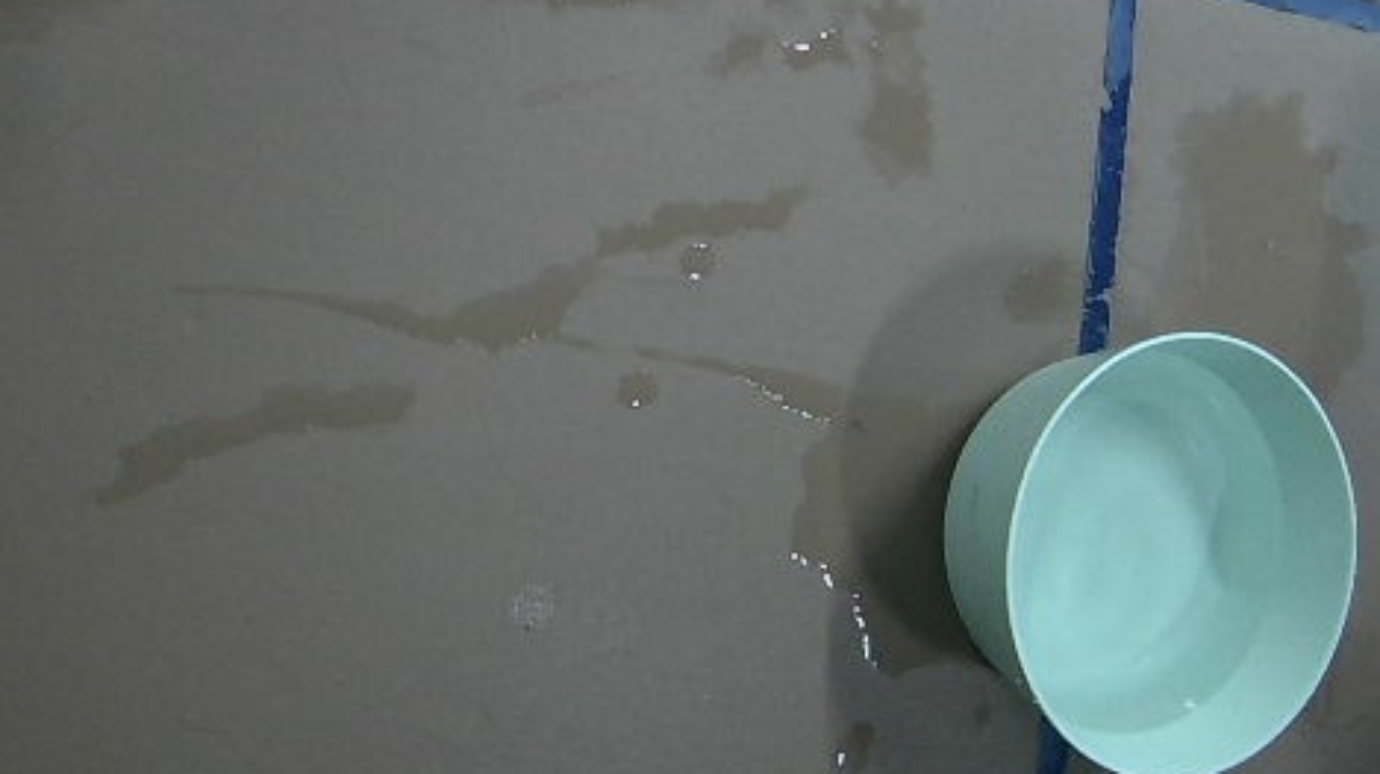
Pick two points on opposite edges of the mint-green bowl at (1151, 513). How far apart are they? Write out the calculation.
Physical size ≈ 12.1 cm
Edges: (1012, 388), (1313, 690)
Apparent size = sqrt((1313 - 1012)^2 + (690 - 388)^2) = 426 px
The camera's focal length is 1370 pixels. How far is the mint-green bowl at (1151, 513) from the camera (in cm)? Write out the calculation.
Distance = focal length * physical size / apparent size = 1370 * 12.1 / 426 = 38.9 cm
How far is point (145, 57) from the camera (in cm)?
31.3
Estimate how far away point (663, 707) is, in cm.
35.8
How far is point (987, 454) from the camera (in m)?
0.37
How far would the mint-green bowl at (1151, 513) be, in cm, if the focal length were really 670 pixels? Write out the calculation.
Distance = focal length * physical size / apparent size = 670 * 12.1 / 426 = 19.0 cm
